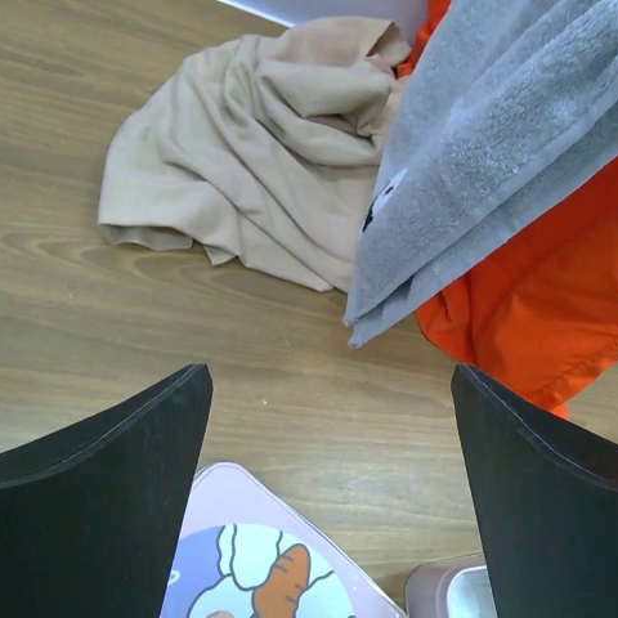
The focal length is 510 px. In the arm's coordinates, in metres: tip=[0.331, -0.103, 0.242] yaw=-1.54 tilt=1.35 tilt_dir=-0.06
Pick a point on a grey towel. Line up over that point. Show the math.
Grey towel: at (529, 93)
Spot straight below the gripper: (218, 479)
Error right in the image ~ 0.053 m
Error up in the image ~ 0.092 m
Image right, in the arm's axes = (cos(yaw), sin(yaw)) = (cos(-1.54), sin(-1.54)) = (0.031, -1.000)
Image up, in the arm's axes = (-sin(yaw), cos(yaw)) = (1.000, 0.031)
Move = error right * image right + error up * image up = 0.053 * (0.031, -1.000) + 0.092 * (1.000, 0.031) = (0.094, -0.050) m
Goal = tip + move = (0.331, -0.103) + (0.094, -0.050) = (0.425, -0.153) m
Length of the move = sqrt(0.094**2 + (-0.050)**2) = 0.106 m
Lined up already (within 0.02 m)? 0.106 >= 0.02, so no
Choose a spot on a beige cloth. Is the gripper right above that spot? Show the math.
Beige cloth: at (251, 157)
Spot straight below the gripper: (218, 479)
Error right in the image ~ -0.006 m, after correcting for the viewing angle (in raw pixels, the point is right of the landing spot)
Error up in the image ~ 0.248 m
Image right, in the arm's axes = (cos(yaw), sin(yaw)) = (cos(-1.54), sin(-1.54)) = (0.031, -1.000)
Image up, in the arm's axes = (-sin(yaw), cos(yaw)) = (1.000, 0.031)
Move = error right * image right + error up * image up = -0.006 * (0.031, -1.000) + 0.248 * (1.000, 0.031) = (0.248, 0.014) m
Goal = tip + move = (0.331, -0.103) + (0.248, 0.014) = (0.579, -0.089) m
Length of the move = sqrt(0.248**2 + 0.014**2) = 0.248 m
Lined up (within 0.02 m)? 0.248 >= 0.02, so no
